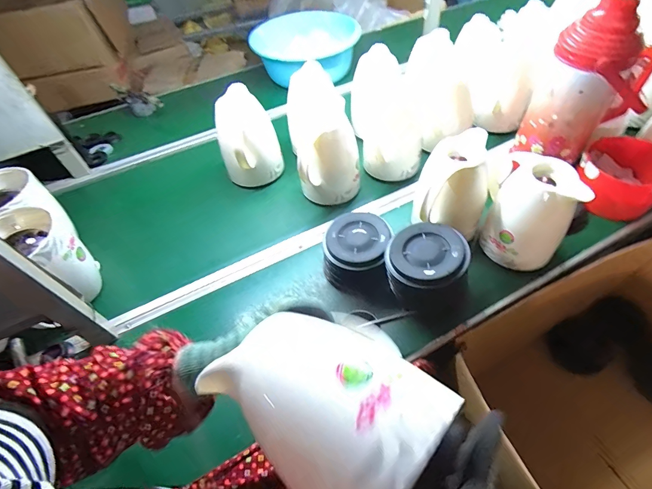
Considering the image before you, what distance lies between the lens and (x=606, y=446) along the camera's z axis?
2.795 feet

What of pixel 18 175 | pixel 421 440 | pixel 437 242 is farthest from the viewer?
pixel 18 175

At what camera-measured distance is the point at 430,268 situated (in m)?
0.601

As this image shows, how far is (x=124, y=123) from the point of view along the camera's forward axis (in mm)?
1073

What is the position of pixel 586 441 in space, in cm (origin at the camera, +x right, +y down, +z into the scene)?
(69.9, 52.8, 88.0)

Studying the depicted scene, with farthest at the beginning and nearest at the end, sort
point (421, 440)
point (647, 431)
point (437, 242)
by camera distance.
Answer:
point (647, 431) → point (437, 242) → point (421, 440)

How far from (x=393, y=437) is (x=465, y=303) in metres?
0.507

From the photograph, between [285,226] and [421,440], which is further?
[285,226]

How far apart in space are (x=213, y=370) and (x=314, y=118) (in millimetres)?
754

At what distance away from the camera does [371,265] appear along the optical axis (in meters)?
0.678

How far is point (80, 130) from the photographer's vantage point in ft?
3.439

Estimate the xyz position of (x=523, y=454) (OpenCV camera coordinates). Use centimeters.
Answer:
(54.7, 57.8, 91.6)

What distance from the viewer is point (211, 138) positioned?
3.516 ft

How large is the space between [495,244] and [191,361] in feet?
1.994

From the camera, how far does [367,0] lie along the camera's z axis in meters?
1.516

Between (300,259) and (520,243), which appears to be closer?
(520,243)

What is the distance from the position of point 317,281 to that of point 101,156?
0.742m

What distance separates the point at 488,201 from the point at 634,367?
0.655 metres

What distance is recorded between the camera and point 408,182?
3.090ft

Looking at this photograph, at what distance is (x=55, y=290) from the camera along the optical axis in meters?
0.623

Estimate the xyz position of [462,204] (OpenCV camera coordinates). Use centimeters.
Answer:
(27.6, -8.0, 69.5)

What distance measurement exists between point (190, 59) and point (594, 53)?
1.449 metres

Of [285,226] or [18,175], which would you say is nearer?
[18,175]
